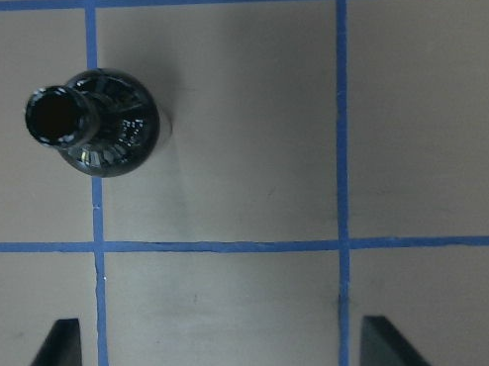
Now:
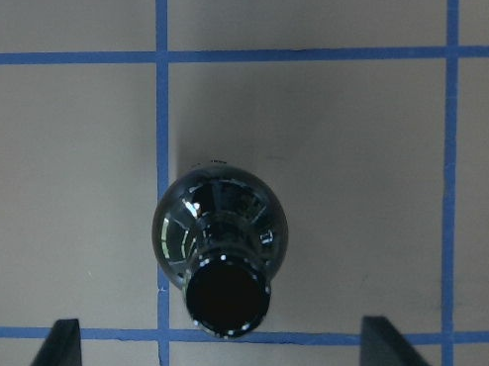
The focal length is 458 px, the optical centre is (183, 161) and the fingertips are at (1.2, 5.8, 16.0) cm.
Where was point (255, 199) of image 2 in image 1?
[133, 96]
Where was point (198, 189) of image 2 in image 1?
[87, 81]
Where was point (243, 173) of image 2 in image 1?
[132, 79]
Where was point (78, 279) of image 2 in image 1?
[24, 199]
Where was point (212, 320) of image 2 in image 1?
[48, 131]
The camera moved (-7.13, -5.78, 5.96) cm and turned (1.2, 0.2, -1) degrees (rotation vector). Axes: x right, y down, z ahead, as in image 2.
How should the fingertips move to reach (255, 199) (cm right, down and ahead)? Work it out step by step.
Match in image 1: (133, 96)
Lens distortion: small
Corrected for the turn = (133, 96) rotated by (-1.2, -0.2, 1) degrees = (133, 105)
Shift in x = 133 - 255 = -122 px
Pixels from centre = 133 - 183 = -50 px
Depth = (focal length * move right - pixels from centre * move ahead) / shift = (458 * (-7.13) - (-50) * 5.96) / (-122) = (-3265.54 - (-298)) / (-122) = -2967.54 / (-122) = 24.3 cm
Right of the camera = (x - centre x) * depth / focal length = (255 - 183) * 24.3 / 458 = 3.8 cm
Down from the camera = (y - centre y) * depth / focal length = (199 - 161) * 24.3 / 458 = 2.0 cm
From the fingertips = (right, down, depth) - fingertips = (3.8, 2.0, 24.3) - (1.2, 5.8, 16.0) = (2.6, -3.8, 8.3) cm
Between the fingers? no
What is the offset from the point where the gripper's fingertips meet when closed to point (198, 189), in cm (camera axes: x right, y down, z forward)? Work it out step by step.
Match in image 1: (87, 81)
Lens distortion: small
Corrected for the turn = (87, 81) rotated by (-1.2, -0.2, 1) degrees = (87, 89)
Shift in x = 87 - 198 = -111 px
Pixels from centre = 87 - 183 = -96 px
Depth = (focal length * move right - pixels from centre * move ahead) / shift = (458 * (-7.13) - (-96) * 5.96) / (-111) = (-3265.54 - (-572.16)) / (-111) = -2693.38 / (-111) = 24.3 cm
Right of the camera = (x - centre x) * depth / focal length = (198 - 183) * 24.3 / 458 = 0.8 cm
Down from the camera = (y - centre y) * depth / focal length = (189 - 161) * 24.3 / 458 = 1.5 cm
From the fingertips = (right, down, depth) - fingertips = (0.8, 1.5, 24.3) - (1.2, 5.8, 16.0) = (-0.4, -4.3, 8.3) cm
Between the fingers? no
